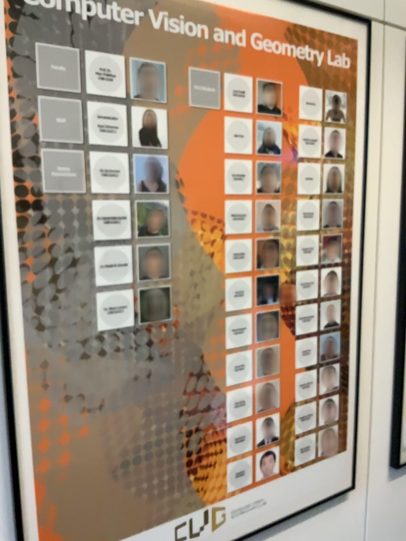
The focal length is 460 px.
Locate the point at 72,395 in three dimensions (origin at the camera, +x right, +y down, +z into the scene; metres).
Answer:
(-0.25, 0.25, 0.87)

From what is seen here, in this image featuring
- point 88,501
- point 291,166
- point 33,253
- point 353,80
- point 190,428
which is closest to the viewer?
point 33,253

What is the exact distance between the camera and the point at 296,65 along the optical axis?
107 centimetres

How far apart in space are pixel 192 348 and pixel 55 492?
0.38m

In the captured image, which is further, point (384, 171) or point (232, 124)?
point (384, 171)

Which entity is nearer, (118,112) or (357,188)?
(118,112)

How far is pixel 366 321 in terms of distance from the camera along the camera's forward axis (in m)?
1.33

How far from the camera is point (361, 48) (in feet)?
3.87

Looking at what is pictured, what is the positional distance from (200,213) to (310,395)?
0.59 metres

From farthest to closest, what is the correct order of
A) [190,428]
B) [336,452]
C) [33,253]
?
[336,452] → [190,428] → [33,253]

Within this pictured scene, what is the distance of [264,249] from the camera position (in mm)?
1074

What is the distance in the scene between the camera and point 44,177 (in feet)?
2.65

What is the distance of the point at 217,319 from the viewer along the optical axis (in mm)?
1026

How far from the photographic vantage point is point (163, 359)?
97cm

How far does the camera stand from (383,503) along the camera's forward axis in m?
1.46

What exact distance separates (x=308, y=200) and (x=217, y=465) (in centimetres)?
67

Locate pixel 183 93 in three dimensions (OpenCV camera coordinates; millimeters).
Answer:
(-37, -349, 929)

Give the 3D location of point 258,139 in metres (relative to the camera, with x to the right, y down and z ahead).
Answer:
(0.13, -0.28, 1.04)

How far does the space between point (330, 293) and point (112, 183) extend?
25.7 inches

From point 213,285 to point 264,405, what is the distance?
1.14 feet

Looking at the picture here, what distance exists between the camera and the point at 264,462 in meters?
1.15

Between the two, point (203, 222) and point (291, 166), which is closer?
point (203, 222)

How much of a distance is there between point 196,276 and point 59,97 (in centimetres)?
44
